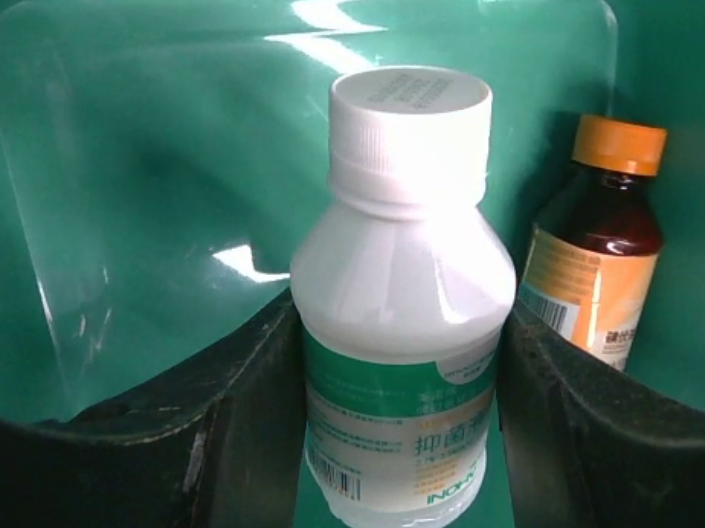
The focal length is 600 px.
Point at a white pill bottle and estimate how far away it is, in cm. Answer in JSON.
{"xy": [402, 272], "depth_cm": 10.6}
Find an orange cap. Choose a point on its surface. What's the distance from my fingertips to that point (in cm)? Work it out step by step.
Where the fingertips would meet: pixel (402, 305), depth ≈ 14.9 cm
Orange cap: pixel (609, 142), depth ≈ 19.3 cm
Forward = object depth − fingertip depth = 19.3 − 14.9 = 4.4 cm
Right of the fingertips ≈ 6.6 cm
Down from the fingertips ≈ -4.7 cm
Straight-line distance = √(forward² + right² + down²) = √(4.4² + 6.6² + (-4.7)²) = 9.2 cm
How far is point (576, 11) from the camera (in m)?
0.209
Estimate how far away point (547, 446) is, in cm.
8.7
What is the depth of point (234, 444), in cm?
8.1
